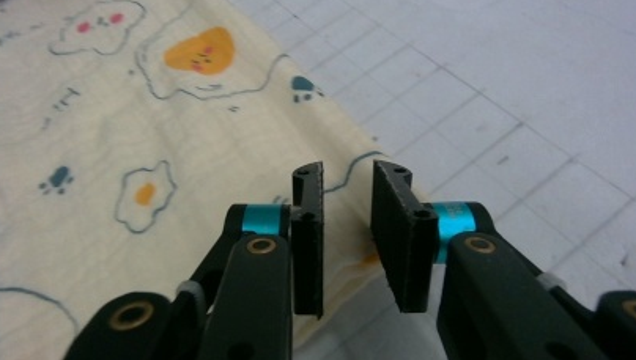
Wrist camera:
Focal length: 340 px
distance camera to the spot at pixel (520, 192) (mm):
110
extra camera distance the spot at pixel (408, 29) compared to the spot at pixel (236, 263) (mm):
92
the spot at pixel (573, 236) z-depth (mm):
101
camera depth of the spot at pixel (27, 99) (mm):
186
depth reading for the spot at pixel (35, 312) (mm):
121
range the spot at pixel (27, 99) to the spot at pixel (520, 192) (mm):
244
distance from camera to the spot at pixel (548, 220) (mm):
104
